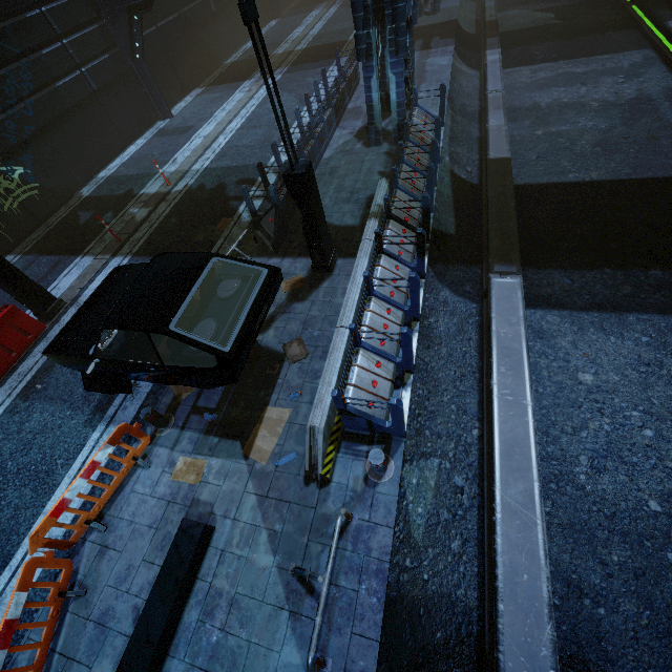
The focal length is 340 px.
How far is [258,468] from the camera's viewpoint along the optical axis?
5.66m

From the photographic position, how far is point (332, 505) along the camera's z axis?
5105mm

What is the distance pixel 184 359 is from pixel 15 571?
15.2 feet

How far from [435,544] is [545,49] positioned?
21.8m

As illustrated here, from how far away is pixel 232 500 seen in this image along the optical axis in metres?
5.45

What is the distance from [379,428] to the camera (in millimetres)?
5395

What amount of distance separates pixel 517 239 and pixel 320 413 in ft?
21.3

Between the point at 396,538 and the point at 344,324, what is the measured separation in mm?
3394

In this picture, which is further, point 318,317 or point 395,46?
point 395,46

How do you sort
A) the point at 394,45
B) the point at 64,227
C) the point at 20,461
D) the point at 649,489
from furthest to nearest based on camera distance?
the point at 64,227, the point at 394,45, the point at 20,461, the point at 649,489

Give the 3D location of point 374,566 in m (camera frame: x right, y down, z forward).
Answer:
(0.52, 3.12, 4.55)

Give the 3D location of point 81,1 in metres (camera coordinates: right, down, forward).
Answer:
(-10.40, -13.66, 13.73)

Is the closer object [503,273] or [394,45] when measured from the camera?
[503,273]

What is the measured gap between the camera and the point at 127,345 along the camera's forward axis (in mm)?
5625

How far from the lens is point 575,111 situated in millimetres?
12305

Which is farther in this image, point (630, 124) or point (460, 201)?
point (630, 124)

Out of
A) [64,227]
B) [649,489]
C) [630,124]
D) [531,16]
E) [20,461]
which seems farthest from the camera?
[531,16]

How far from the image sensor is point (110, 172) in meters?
14.9

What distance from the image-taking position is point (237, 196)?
1131 centimetres

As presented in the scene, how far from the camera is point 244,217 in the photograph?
10.4m

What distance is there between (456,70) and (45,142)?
17.3m

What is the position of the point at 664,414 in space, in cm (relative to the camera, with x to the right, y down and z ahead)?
(578, 138, 592)

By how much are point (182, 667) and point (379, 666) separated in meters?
2.54
